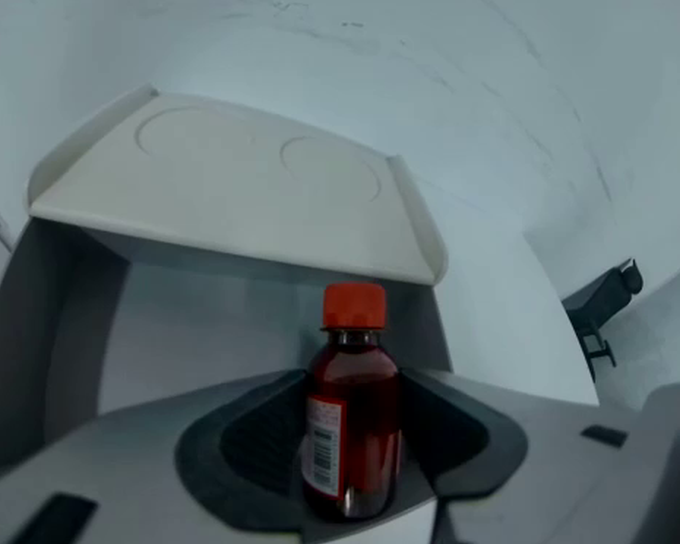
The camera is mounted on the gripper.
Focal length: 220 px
the small bottle at (x=353, y=411) distance from viewpoint:
0.095 m
the box at (x=228, y=182) z-depth:
0.099 m
more remote of the surface at (x=294, y=404) and the surface at (x=252, y=120):
the surface at (x=252, y=120)
farther one between the surface at (x=217, y=328) and the surface at (x=231, y=240):
the surface at (x=217, y=328)
the surface at (x=293, y=168) depth from viewpoint:
0.123 m
